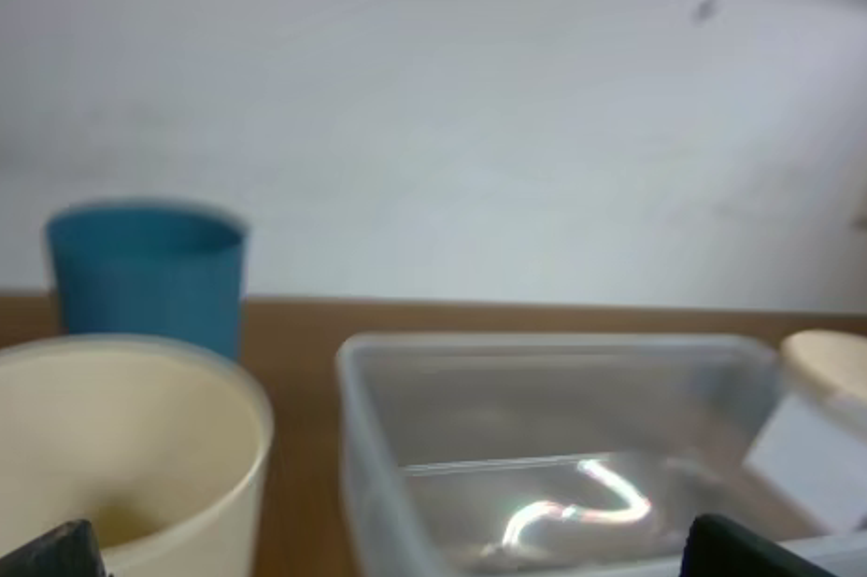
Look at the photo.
Which direction, right or left, gets the container at pixel (544, 449) over to the blue cup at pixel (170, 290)?
=> Left
With respect to the picture, does the blue cup head down or up to reach the container at pixel (544, 449)?
=> Down
If a person carried the blue cup to the container at pixel (544, 449), would they be moving it farther from the camera or closer to the camera?
=> Farther
